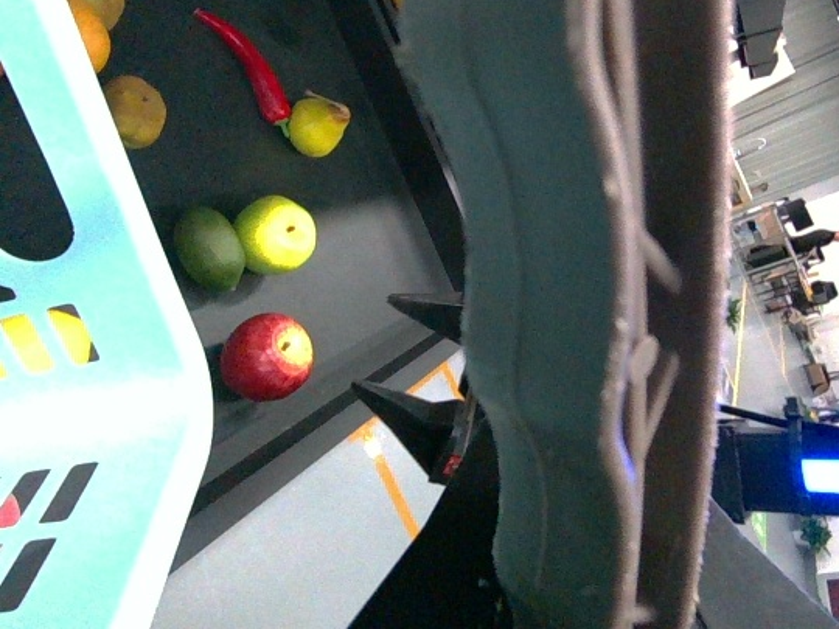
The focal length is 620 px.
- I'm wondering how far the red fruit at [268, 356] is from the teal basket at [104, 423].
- 0.336 m
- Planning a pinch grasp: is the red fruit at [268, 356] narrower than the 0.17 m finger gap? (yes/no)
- Yes
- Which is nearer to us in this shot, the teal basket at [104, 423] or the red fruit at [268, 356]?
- The teal basket
